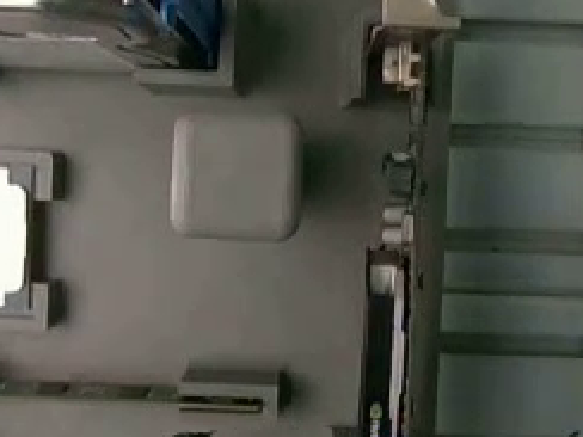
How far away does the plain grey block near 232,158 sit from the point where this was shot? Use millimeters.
around 210 millimeters
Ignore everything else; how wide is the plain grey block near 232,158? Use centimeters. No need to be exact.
around 3 centimeters
